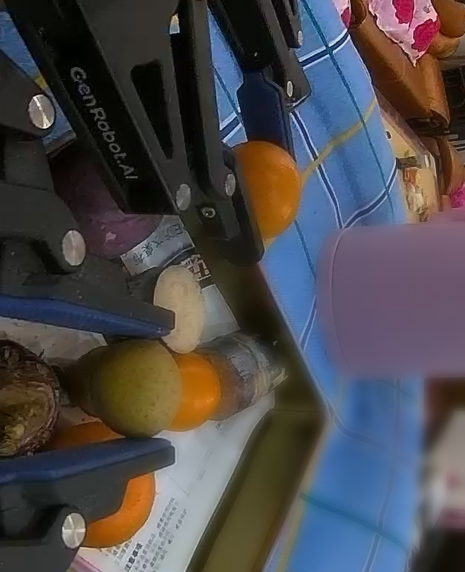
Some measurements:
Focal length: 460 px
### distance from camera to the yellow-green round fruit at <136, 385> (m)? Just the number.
0.111

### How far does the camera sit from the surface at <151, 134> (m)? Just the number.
0.102

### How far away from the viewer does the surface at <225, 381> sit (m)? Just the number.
0.205

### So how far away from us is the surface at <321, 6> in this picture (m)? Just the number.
0.361

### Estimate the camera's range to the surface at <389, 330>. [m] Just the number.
0.334

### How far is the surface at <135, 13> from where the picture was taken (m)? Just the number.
0.084

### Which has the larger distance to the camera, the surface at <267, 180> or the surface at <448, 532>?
surface at <448, 532>

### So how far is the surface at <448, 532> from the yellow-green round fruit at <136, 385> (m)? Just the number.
2.301

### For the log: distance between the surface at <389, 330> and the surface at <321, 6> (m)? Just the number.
0.302

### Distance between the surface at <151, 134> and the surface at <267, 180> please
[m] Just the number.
0.076

